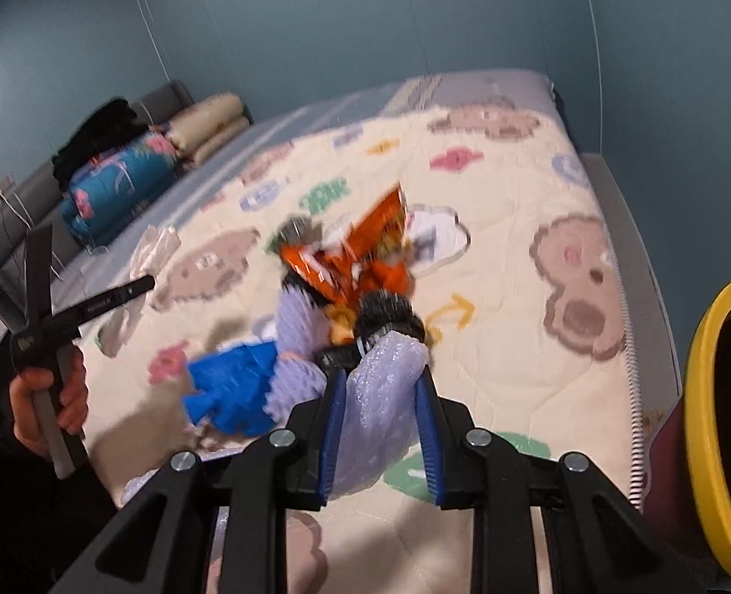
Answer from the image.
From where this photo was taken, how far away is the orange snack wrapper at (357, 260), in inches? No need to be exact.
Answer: 13 inches
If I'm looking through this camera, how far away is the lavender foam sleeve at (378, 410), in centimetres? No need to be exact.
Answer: 12 centimetres
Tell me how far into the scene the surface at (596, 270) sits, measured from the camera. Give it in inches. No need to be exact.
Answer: 10 inches
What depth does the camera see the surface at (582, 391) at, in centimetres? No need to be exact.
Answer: 19 centimetres
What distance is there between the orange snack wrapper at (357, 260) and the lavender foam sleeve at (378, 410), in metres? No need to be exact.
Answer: 0.22 metres
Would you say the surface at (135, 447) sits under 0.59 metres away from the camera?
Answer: yes
